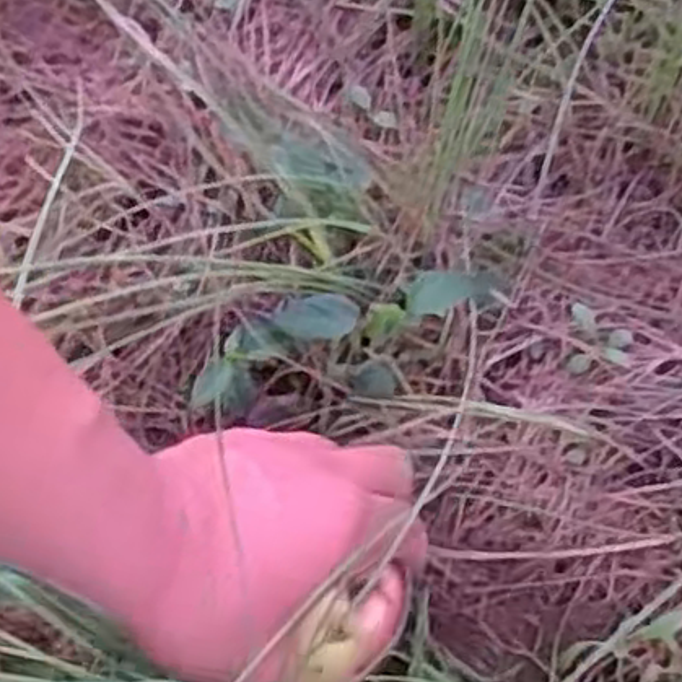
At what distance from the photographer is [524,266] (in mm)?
556

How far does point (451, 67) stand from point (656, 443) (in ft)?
0.79

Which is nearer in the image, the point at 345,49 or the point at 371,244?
the point at 371,244

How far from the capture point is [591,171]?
22.98 inches

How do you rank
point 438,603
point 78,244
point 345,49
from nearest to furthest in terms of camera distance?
point 438,603 → point 78,244 → point 345,49

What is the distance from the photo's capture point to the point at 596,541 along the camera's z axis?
523 mm

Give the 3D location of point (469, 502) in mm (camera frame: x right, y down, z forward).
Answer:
(59, 74, 523)

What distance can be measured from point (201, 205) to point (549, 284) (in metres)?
0.18

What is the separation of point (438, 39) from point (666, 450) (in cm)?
25.8

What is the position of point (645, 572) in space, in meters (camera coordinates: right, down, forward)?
(0.139, 0.106, 0.517)

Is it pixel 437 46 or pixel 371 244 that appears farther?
pixel 437 46

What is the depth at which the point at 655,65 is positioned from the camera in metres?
0.57

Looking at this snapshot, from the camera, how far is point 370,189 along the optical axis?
1.768 ft

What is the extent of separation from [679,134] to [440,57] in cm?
14.5

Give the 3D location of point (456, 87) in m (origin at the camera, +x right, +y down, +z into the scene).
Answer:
(0.064, -0.139, 0.639)

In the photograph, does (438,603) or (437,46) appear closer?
(438,603)

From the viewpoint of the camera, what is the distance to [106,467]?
344mm

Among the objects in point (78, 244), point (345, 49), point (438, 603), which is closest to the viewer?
point (438, 603)

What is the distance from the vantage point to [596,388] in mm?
540

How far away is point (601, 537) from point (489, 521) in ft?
0.17

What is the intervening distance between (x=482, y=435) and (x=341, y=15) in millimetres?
271

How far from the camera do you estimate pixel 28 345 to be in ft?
1.07

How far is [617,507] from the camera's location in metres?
0.53
